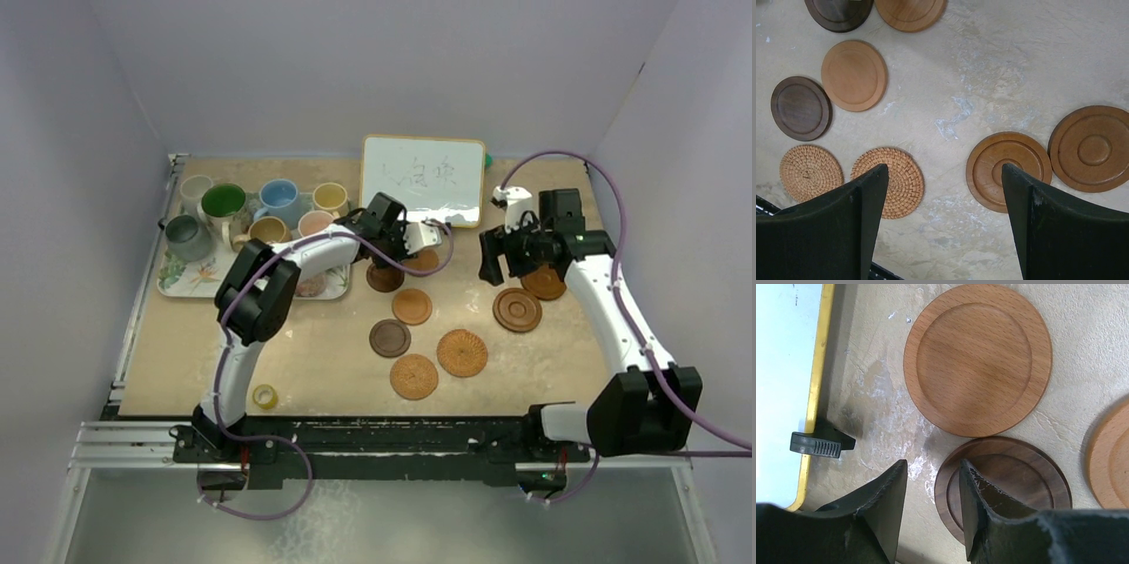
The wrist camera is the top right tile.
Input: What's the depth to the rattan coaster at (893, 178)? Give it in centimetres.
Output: Approximately 32.1 cm.
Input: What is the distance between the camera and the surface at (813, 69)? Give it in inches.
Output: 12.1 in from the camera.
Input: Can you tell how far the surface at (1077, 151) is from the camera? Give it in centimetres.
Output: Looks like 28.4 cm.
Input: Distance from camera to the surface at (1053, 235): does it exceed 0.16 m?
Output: No.
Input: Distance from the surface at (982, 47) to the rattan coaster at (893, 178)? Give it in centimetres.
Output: Roughly 20.8 cm in a straight line.
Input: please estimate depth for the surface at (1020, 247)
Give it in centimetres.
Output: Approximately 11.4 cm.
